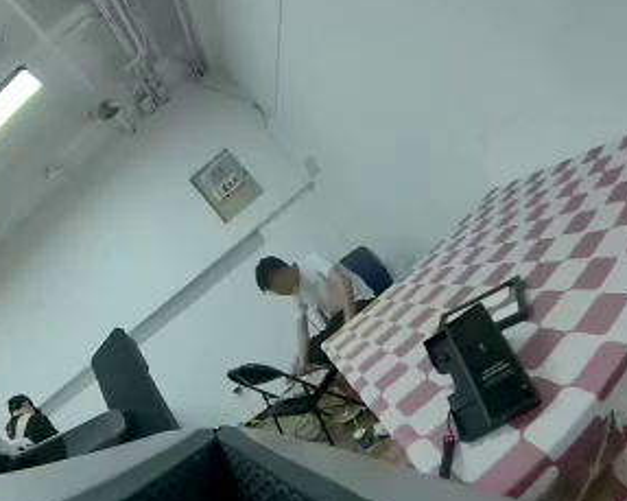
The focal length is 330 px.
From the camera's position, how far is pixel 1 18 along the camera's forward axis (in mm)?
1225

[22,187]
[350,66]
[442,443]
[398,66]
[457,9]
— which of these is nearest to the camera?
[442,443]

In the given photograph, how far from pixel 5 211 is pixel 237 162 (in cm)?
231.9

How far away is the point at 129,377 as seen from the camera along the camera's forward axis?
212 mm

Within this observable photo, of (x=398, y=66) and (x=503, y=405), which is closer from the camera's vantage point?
(x=503, y=405)

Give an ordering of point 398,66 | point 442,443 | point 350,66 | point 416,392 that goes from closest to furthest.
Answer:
1. point 442,443
2. point 416,392
3. point 398,66
4. point 350,66

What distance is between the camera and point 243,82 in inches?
108.40

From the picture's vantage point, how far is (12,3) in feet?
3.237

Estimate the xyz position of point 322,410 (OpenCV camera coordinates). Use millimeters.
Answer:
(97, 1087, 2167)

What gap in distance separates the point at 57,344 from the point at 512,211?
3544 mm

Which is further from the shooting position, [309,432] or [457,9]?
[309,432]

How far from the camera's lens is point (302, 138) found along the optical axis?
9.034ft

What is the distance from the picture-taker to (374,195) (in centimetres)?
249.0

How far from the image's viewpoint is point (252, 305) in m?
2.881

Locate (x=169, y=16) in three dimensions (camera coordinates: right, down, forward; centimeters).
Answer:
(-102.8, -189.5, 215.8)

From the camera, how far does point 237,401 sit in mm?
2785

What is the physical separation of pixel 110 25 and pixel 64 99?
0.798 metres

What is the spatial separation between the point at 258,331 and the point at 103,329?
1475 millimetres

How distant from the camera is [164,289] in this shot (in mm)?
2738

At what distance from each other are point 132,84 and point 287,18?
168.0 centimetres

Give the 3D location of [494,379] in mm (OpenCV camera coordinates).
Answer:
(256, 170, 435)

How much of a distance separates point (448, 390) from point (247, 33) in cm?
235.4

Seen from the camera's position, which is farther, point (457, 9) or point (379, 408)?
point (457, 9)
